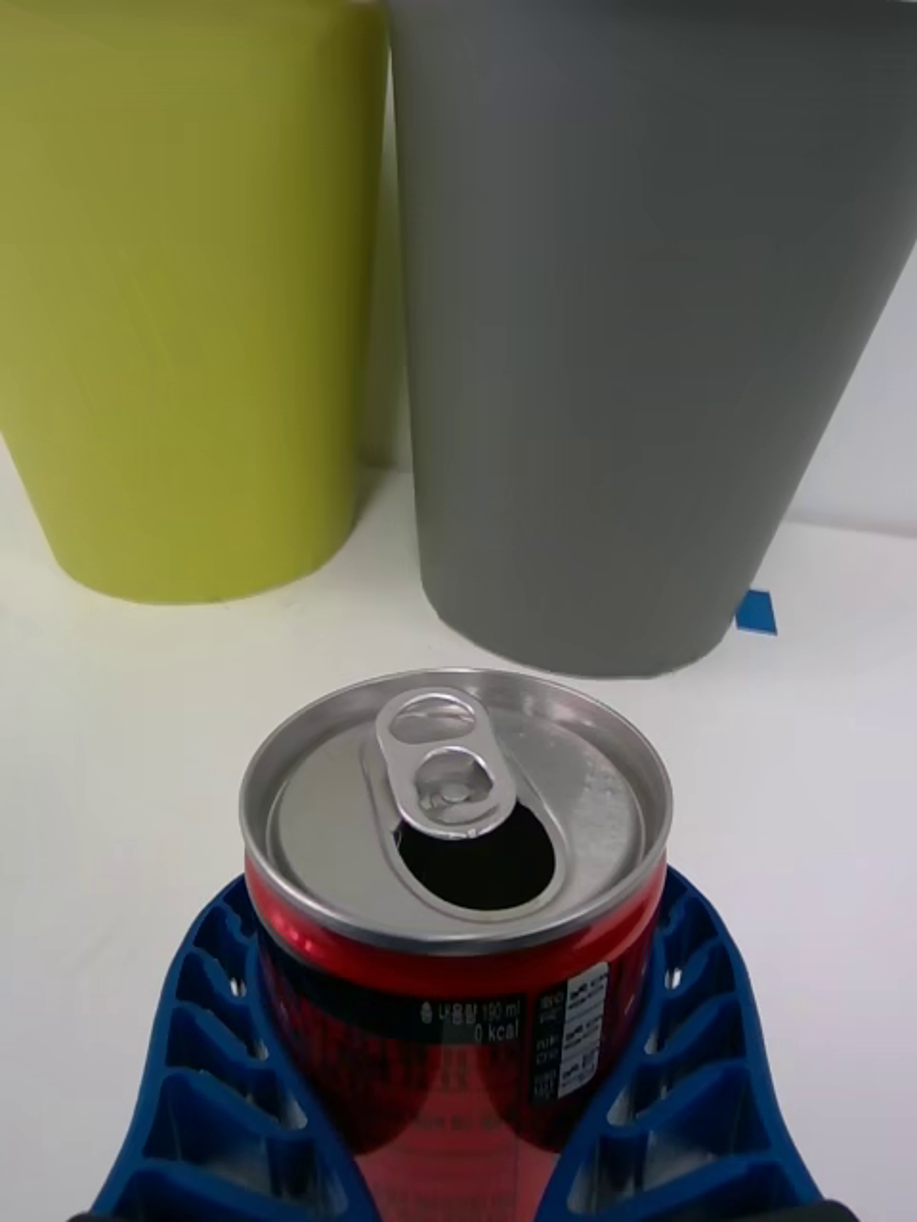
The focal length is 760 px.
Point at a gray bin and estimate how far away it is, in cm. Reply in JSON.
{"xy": [640, 327], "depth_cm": 22.5}
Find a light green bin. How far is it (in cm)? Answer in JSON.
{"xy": [191, 289], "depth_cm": 26.2}
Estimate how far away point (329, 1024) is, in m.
0.09
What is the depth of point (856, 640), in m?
0.35
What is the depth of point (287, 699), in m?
0.30
